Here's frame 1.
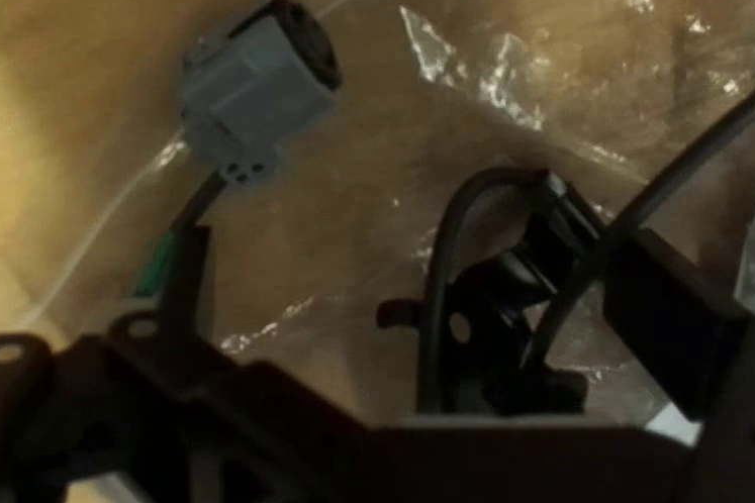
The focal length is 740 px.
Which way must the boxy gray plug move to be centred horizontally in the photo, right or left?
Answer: right
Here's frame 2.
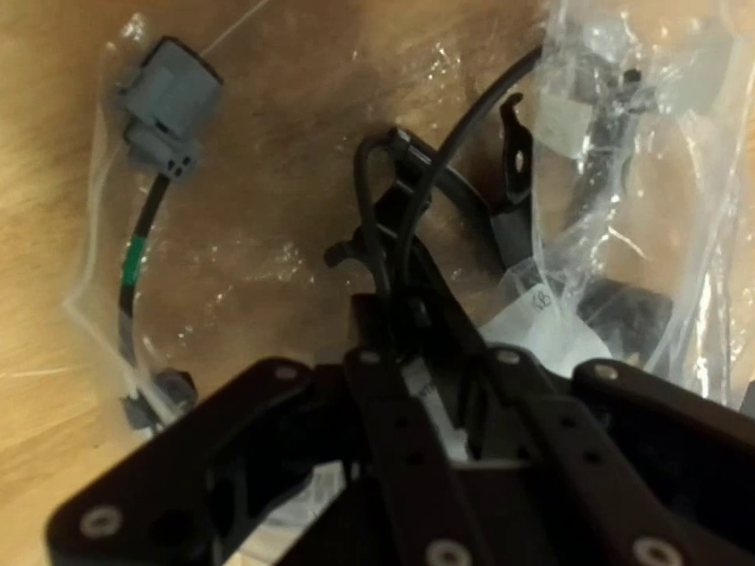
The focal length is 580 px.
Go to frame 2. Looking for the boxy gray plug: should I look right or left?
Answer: left
